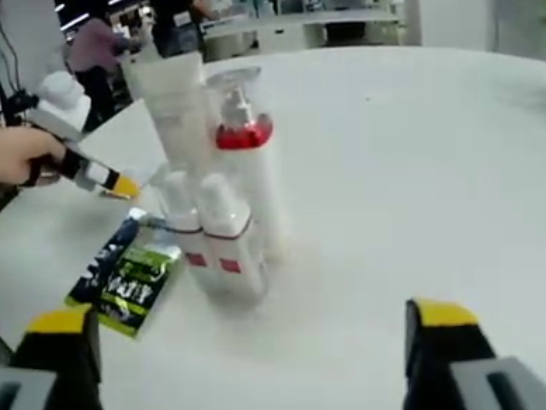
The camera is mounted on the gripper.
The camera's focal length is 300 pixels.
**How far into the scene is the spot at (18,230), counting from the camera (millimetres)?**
372 millimetres

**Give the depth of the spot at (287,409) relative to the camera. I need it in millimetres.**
162 millimetres

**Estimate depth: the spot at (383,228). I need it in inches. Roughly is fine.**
11 inches

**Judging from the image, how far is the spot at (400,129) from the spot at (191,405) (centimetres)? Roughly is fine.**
44 centimetres

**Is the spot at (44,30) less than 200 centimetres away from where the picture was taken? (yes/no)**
No

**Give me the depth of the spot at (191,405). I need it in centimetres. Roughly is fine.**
17 centimetres

